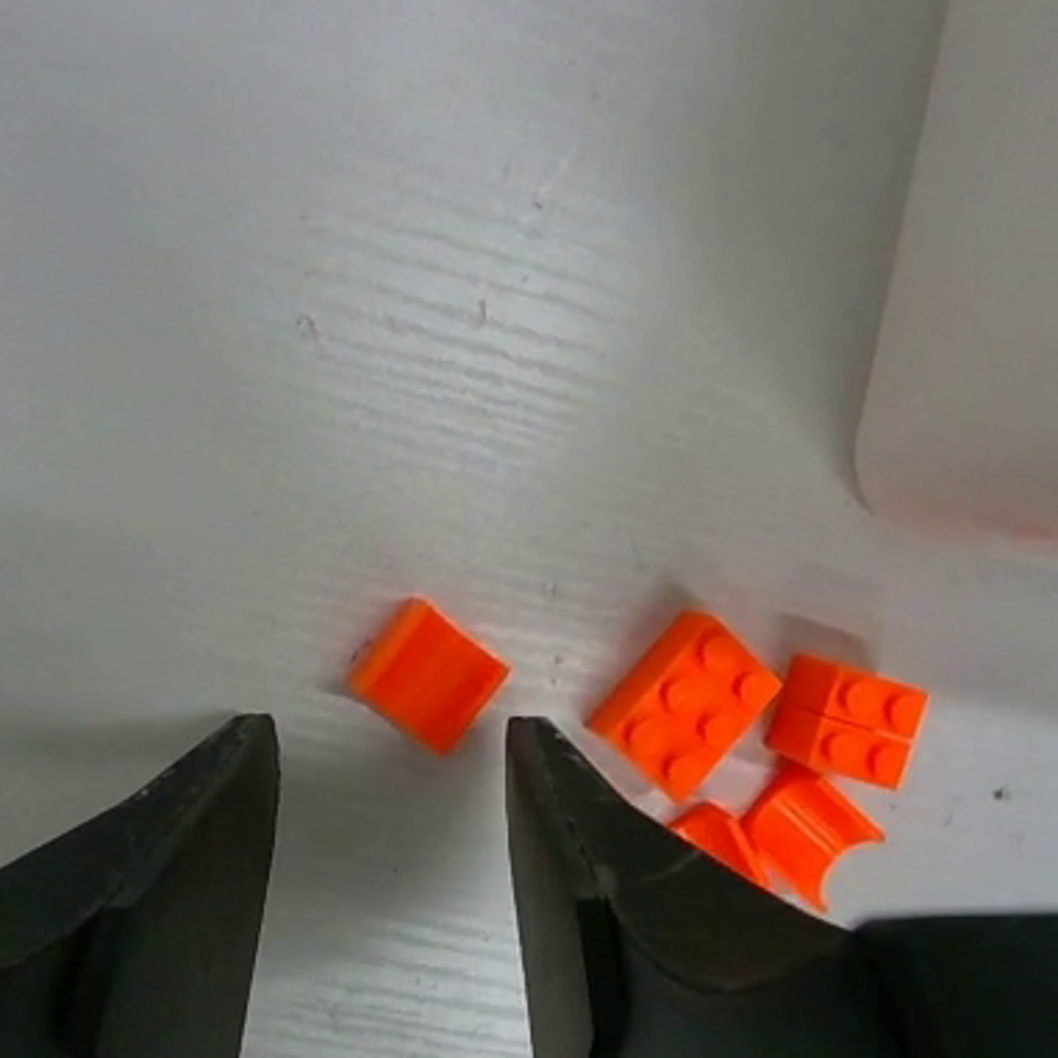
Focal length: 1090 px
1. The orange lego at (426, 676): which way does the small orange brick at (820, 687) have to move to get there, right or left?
left
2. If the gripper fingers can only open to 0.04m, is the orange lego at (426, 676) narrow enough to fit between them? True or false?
true
